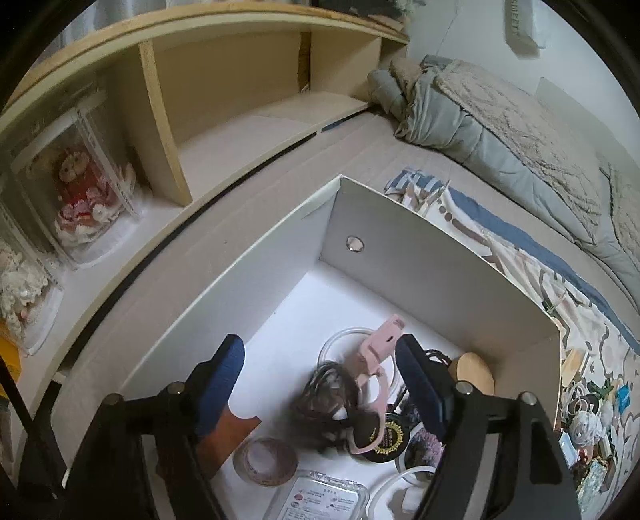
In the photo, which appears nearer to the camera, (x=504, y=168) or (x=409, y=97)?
(x=504, y=168)

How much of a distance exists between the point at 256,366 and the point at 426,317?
180 mm

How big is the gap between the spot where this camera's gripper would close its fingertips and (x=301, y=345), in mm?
102

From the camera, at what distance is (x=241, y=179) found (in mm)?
396

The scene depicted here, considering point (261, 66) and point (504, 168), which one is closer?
point (504, 168)

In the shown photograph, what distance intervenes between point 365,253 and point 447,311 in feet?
0.337

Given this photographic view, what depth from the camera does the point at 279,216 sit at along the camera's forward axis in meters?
0.342

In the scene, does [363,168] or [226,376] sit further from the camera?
[363,168]

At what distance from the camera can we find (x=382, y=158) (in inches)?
18.67

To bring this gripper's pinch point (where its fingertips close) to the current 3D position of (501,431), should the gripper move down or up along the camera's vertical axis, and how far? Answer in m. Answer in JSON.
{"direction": "down", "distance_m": 0.019}

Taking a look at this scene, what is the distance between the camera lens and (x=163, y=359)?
0.340 feet

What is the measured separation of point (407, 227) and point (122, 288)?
355 mm

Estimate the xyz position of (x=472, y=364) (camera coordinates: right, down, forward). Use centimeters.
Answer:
(16.6, 9.6, 21.3)

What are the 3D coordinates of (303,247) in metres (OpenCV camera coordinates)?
(-0.012, -0.024, 0.211)

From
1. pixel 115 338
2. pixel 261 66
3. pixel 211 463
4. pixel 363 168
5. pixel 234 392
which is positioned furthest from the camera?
pixel 261 66

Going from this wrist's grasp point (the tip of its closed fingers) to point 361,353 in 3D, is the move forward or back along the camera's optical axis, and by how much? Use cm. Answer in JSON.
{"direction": "forward", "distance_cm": 7.1}

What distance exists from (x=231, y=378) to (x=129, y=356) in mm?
227

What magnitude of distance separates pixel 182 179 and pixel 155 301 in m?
0.165

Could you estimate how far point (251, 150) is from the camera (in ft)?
1.348

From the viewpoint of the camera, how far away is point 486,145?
1.474 feet

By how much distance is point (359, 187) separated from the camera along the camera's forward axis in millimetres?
191

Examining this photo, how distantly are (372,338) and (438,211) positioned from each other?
0.248 metres

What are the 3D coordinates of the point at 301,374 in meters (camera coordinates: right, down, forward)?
(-0.015, 0.090, 0.210)

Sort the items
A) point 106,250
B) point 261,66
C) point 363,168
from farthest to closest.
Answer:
point 261,66
point 363,168
point 106,250

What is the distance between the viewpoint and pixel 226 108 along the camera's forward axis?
0.499 meters

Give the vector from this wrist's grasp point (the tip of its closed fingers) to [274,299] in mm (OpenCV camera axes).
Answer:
(-39, -12, 93)

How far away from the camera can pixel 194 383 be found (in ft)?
0.242
